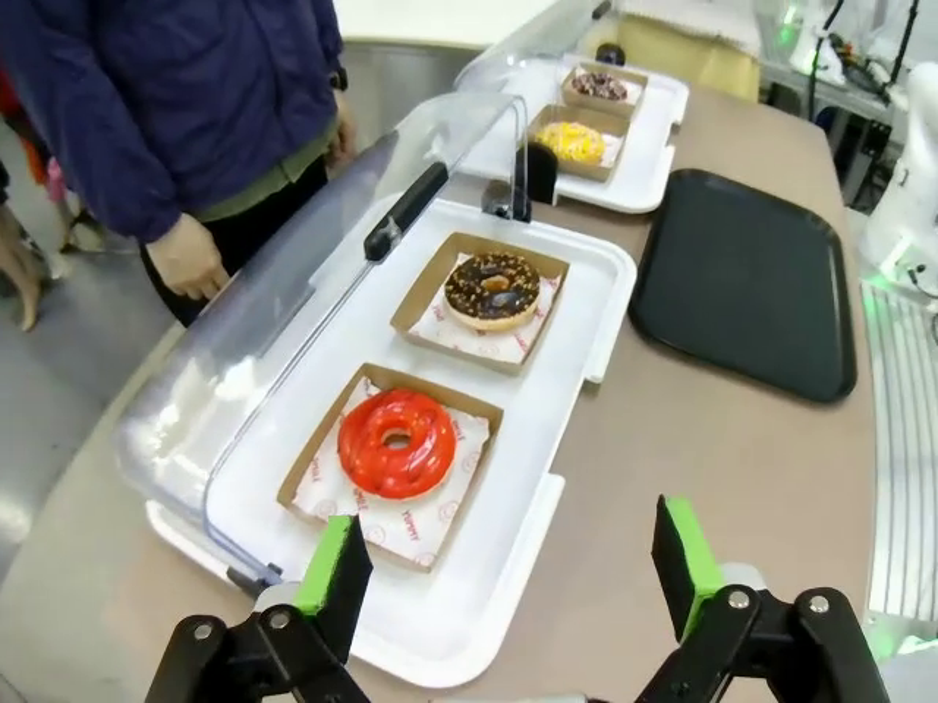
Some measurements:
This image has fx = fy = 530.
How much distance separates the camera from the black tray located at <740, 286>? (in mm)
550 millimetres

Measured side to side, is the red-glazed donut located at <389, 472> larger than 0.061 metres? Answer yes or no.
Yes

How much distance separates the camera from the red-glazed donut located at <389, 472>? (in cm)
38.6 centimetres

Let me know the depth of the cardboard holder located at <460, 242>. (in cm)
55.4 centimetres

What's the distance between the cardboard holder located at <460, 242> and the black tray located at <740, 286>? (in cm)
32.1 centimetres

